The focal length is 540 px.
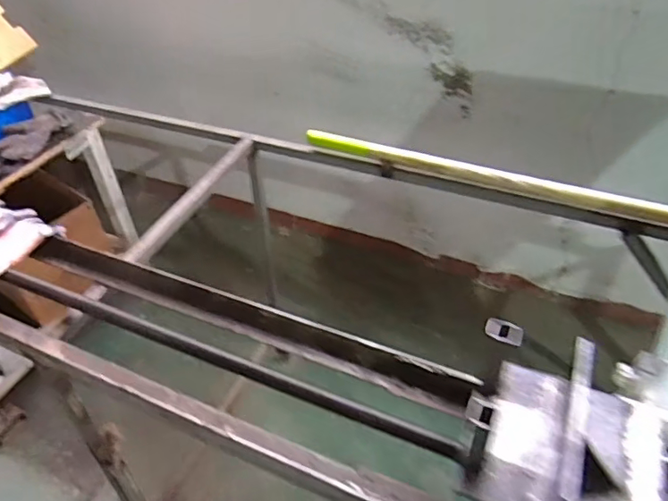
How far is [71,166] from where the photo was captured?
1.648m

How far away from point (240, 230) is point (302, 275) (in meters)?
0.326

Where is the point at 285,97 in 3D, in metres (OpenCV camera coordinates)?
(-0.170, -0.536, 1.875)

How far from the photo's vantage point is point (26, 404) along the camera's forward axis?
5.398 feet

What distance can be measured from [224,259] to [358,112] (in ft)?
2.652

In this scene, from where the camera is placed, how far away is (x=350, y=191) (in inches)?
80.76

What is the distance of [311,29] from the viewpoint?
5.666 ft

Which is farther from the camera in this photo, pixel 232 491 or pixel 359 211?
pixel 359 211

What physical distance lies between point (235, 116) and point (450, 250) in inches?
37.56

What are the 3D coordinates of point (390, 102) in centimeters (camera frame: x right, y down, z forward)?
(17.5, -46.6, 170.0)

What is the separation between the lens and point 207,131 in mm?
1296

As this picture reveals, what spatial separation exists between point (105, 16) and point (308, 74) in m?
0.820

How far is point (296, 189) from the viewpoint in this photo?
7.044 ft

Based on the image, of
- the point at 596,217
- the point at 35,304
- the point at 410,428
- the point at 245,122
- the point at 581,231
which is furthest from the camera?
the point at 245,122

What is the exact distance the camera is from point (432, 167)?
1.151m

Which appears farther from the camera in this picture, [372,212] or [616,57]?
[372,212]

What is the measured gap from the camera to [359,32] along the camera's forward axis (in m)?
1.656

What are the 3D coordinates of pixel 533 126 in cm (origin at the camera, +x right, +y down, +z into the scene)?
(64.4, -40.2, 176.8)

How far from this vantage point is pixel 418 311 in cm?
207.4

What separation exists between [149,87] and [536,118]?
4.647ft

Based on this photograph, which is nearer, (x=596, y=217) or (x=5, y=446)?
(x=596, y=217)

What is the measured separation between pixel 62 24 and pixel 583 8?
1.767 m

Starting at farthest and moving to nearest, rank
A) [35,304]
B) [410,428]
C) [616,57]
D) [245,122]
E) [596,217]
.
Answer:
[245,122], [616,57], [596,217], [35,304], [410,428]
